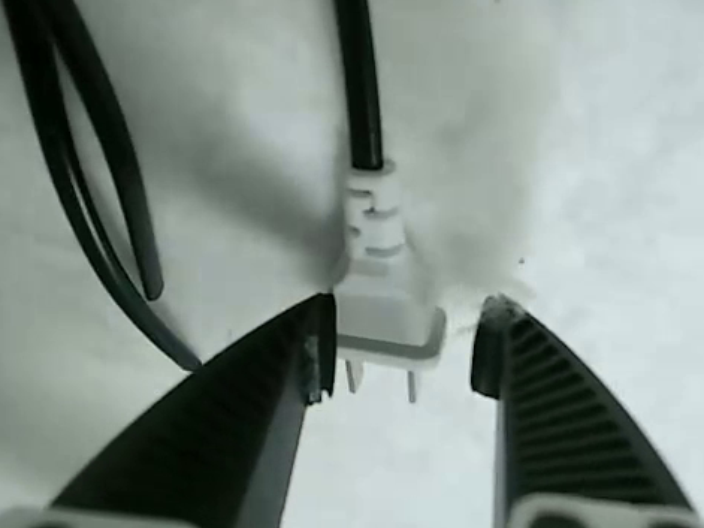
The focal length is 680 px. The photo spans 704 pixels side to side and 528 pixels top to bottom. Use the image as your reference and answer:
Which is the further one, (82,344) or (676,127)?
(82,344)

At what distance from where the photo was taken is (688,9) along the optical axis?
0.087 metres

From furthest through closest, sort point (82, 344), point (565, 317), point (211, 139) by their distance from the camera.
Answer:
1. point (82, 344)
2. point (565, 317)
3. point (211, 139)

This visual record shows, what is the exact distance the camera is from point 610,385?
5.65 inches

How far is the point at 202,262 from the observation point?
0.432ft

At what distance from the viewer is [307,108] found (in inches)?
4.11

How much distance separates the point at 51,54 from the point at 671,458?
0.153 m

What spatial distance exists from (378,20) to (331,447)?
4.53 inches

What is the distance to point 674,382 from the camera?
0.460 ft

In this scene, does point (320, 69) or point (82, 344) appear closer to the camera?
point (320, 69)

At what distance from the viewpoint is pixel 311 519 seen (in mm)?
204

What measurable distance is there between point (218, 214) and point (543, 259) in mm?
59

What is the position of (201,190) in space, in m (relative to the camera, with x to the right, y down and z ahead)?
(-0.026, -0.013, 0.119)

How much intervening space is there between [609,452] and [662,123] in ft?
0.157

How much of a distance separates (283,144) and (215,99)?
0.042 feet

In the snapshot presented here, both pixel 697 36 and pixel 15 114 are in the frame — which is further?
pixel 15 114

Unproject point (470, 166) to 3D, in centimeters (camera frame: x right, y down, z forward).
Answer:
(1.9, -1.6, 10.9)

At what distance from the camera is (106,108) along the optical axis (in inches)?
4.13

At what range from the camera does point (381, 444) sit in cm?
17.1

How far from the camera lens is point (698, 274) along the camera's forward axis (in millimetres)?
119

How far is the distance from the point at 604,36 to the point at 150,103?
6.9 cm

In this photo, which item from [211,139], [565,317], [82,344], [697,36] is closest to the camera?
[697,36]

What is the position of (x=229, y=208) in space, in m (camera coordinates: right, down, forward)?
(-0.022, -0.010, 0.121)
